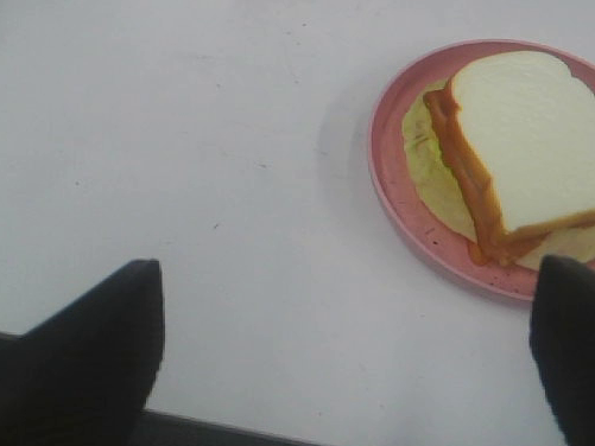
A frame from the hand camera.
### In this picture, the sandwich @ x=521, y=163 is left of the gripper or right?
Relative to the gripper, the sandwich @ x=521, y=163 is on the right.

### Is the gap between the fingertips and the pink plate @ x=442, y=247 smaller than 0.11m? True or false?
false

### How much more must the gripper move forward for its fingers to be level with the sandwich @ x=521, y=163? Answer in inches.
In the pointing direction, the distance still to close between the jaws and the sandwich @ x=521, y=163 is 9in.

